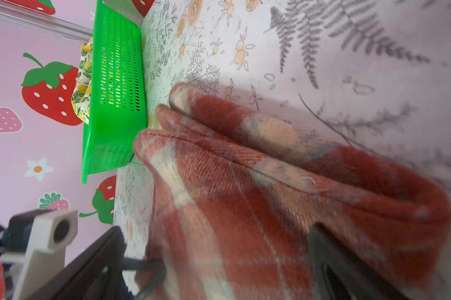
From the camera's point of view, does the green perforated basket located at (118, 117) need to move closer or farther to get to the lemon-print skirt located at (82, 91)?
farther
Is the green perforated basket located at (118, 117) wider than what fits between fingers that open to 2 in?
yes
